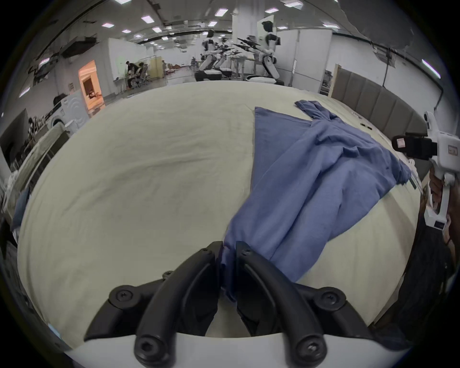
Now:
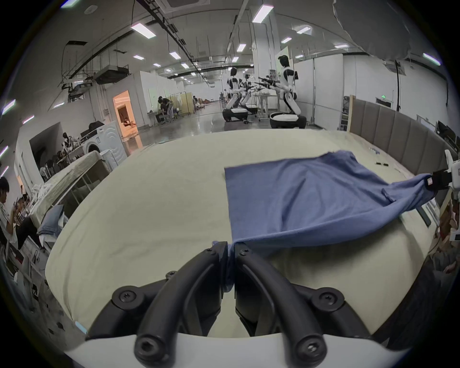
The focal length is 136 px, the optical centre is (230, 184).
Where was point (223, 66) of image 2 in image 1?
[198, 30]
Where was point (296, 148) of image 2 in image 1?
[281, 95]
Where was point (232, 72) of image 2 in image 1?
[208, 34]
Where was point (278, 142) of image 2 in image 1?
[262, 89]
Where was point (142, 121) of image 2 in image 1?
[108, 90]
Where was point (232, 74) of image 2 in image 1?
[208, 36]
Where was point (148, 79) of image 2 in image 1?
[117, 45]
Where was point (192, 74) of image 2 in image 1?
[164, 38]
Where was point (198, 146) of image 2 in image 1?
[172, 91]
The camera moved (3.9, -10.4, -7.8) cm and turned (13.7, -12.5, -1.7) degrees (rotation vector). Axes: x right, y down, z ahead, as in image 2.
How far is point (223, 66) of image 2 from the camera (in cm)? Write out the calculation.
Same point in image 1: (198, 30)
Lens distortion: too large to triangulate
Depth by eye ≈ 561.1 cm
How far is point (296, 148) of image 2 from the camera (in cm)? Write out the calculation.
Same point in image 1: (281, 95)
Lens distortion: too large to triangulate
Depth by eye ≈ 62.1 cm
